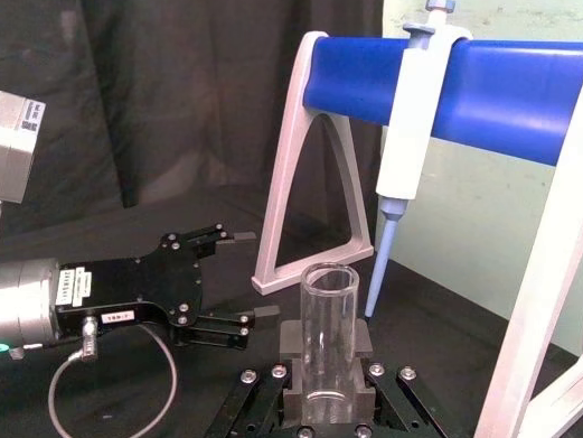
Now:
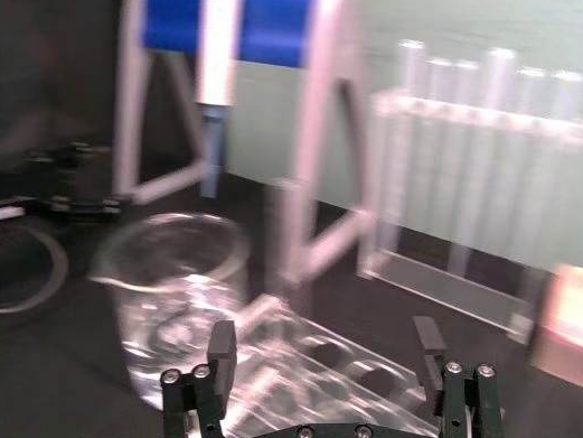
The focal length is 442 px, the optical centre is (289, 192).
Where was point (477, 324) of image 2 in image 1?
out of view
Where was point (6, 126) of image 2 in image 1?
[160, 172]
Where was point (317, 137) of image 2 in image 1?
[566, 276]
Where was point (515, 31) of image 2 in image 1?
out of view
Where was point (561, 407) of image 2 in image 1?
out of view
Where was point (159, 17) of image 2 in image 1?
[333, 73]
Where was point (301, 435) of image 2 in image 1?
on the gripper
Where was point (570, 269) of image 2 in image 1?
out of view
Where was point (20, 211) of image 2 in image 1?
[139, 313]
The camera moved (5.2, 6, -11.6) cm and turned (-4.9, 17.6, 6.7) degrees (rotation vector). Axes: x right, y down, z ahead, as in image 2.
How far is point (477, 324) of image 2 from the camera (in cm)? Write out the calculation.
In image 1: out of view, so can't triangulate
Depth by eye ≈ 39.2 cm
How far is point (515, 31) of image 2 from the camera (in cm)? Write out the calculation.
In image 1: out of view, so can't triangulate
Depth by eye ≈ 64.7 cm
